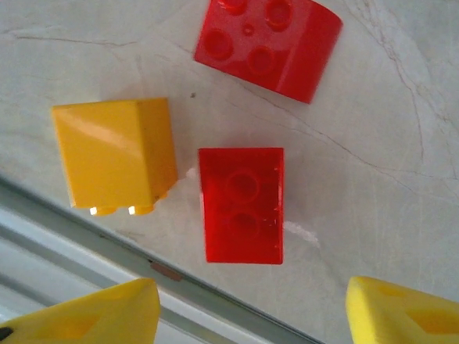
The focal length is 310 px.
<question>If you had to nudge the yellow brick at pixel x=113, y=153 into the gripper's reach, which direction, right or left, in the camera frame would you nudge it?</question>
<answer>right</answer>
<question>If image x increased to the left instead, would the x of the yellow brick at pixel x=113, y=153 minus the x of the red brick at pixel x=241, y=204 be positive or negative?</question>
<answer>positive</answer>
